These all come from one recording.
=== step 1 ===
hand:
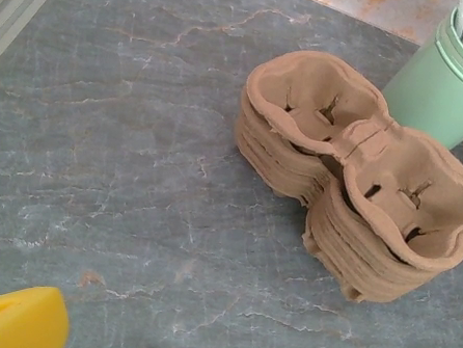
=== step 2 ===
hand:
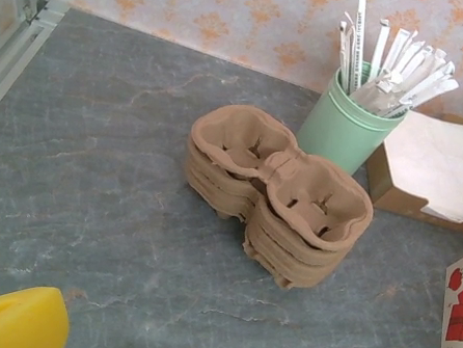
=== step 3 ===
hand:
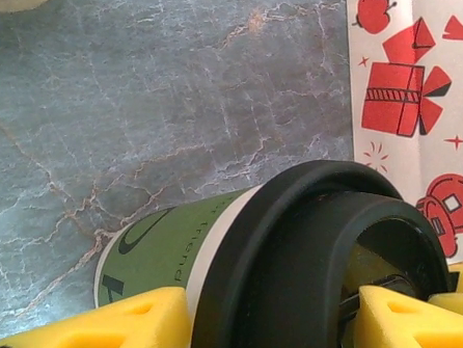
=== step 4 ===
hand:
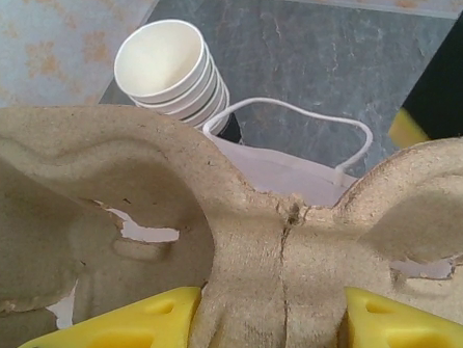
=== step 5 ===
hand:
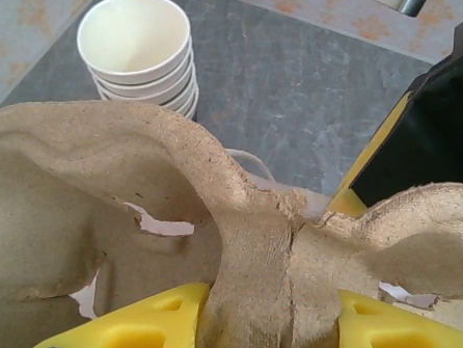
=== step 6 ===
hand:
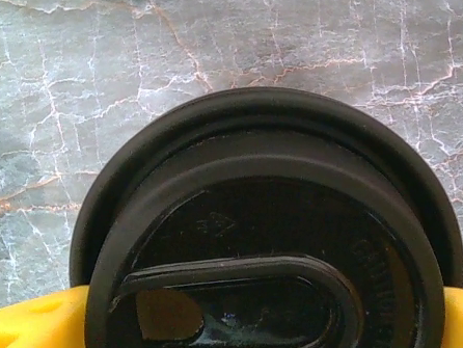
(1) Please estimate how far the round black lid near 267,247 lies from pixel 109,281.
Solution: Best guess: 1.2in.
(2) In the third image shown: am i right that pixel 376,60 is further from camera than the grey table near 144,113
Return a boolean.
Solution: true
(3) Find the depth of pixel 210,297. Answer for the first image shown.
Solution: About 14.0in from the camera.
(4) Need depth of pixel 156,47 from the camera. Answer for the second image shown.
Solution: Maybe 26.1in.
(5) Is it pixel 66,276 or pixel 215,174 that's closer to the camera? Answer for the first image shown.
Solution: Pixel 66,276 is closest.
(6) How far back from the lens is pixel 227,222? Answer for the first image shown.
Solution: About 15.2in from the camera.
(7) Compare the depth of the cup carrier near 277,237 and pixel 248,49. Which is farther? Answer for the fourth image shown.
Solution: Pixel 248,49 is further away.
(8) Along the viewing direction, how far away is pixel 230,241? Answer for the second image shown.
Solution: I'd estimate 19.8in.
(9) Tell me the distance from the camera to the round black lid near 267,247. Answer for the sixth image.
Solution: Depth: 3.2in.
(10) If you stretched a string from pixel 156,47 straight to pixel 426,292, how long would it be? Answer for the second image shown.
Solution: ~21.5in
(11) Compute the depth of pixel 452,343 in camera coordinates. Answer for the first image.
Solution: I'd say 14.9in.
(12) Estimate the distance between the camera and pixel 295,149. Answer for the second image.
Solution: It's about 17.9in away.
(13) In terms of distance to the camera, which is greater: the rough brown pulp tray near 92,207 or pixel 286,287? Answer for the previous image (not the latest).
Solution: The rough brown pulp tray near 92,207 is the farther one.
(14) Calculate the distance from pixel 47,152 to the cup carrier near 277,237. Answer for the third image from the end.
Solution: Looks like 2.2in.
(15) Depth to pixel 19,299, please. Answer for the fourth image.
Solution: It's roughly 4.9in from the lens.
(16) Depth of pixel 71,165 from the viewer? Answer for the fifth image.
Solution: 3.8in, roughly.
